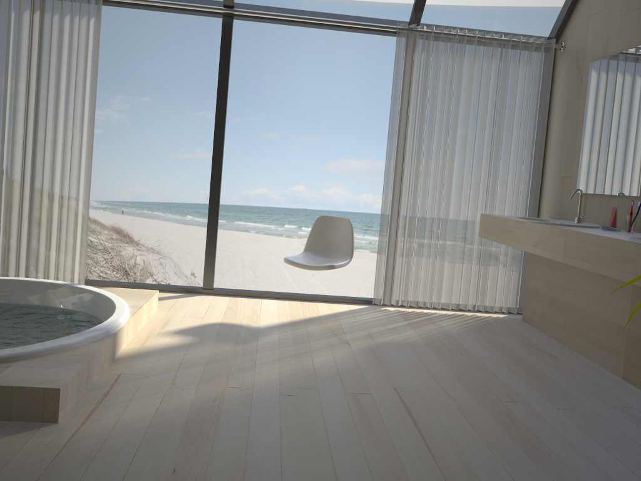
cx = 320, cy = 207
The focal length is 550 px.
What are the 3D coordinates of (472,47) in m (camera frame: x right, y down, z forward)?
(1.12, -1.17, 4.07)

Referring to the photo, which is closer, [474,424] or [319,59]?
[474,424]

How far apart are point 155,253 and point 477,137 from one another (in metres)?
11.2

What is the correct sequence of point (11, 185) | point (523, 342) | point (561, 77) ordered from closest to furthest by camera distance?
point (523, 342) → point (11, 185) → point (561, 77)

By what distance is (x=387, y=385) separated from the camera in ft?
8.44

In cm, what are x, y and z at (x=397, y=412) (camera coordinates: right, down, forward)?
(31, 84, 228)

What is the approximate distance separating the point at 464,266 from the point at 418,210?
56 centimetres

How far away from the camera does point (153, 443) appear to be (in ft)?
6.08

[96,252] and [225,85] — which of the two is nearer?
[225,85]

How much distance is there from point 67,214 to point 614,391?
3.54m

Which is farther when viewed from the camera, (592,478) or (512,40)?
(512,40)

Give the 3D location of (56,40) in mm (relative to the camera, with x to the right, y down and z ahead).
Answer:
(-1838, -1162, 3860)

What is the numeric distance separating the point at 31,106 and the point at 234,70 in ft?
34.7

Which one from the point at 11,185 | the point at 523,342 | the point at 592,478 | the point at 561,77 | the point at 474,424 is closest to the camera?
the point at 592,478

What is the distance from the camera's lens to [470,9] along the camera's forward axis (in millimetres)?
13823

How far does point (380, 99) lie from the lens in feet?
46.7

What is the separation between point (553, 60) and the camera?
4.10 metres

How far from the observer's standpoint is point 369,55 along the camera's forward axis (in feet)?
46.6

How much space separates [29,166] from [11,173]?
0.12m

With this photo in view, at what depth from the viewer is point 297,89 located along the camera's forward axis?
14277mm

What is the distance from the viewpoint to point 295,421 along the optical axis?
6.92 ft

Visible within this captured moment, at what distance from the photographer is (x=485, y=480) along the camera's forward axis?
5.89 feet

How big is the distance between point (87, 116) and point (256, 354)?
2184 millimetres
